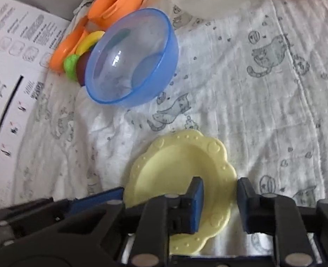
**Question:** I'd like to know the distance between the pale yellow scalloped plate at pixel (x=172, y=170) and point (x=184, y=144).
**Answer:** about 2.0 centimeters

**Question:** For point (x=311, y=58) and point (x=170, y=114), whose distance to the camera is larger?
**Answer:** point (x=170, y=114)

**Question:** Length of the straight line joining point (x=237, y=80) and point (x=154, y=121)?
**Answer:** about 8.3 centimeters

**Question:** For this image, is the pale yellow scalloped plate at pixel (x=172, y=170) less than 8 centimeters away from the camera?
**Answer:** no

